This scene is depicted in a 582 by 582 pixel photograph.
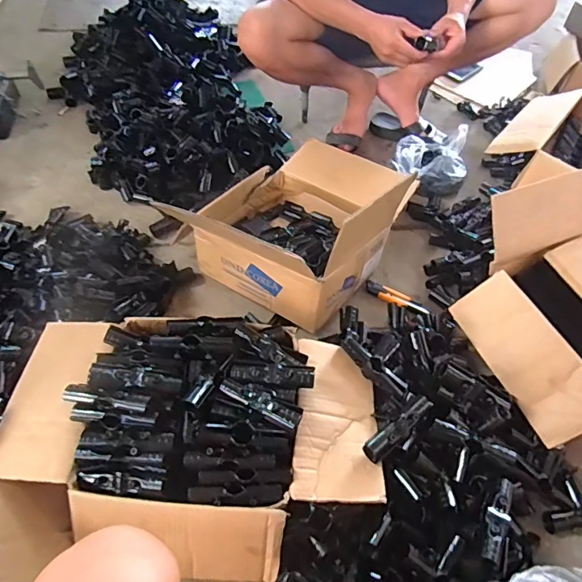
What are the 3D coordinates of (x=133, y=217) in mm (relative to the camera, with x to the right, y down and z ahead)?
(-401, -189, 1184)

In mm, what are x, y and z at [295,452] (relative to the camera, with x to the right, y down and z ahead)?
(7, 240, 690)

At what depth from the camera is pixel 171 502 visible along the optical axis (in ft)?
2.109

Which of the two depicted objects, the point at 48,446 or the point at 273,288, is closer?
the point at 48,446

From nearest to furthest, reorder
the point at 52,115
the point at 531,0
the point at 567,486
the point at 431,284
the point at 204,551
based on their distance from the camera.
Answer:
1. the point at 204,551
2. the point at 567,486
3. the point at 431,284
4. the point at 531,0
5. the point at 52,115

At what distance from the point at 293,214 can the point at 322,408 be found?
56.8 centimetres

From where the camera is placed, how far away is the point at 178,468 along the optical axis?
661mm

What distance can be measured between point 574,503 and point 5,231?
4.187 feet

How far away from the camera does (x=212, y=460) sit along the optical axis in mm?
663

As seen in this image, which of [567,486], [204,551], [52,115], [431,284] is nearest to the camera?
[204,551]

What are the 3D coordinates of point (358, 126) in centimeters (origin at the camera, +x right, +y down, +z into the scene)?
(20.7, -50.4, 142.1)

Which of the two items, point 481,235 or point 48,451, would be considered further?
point 481,235

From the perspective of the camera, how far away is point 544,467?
78.1 centimetres

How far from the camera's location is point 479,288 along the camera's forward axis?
36.10 inches

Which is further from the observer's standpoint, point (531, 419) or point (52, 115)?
point (52, 115)

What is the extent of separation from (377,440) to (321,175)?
69.1 centimetres

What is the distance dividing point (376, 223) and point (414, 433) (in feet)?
1.310

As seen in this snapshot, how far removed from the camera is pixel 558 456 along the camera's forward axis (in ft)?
2.575

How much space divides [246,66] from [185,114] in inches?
22.45

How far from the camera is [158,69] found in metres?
1.495

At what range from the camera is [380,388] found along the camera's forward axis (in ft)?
2.600

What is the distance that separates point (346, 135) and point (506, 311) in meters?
0.730

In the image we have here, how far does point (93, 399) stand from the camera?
67.8 cm
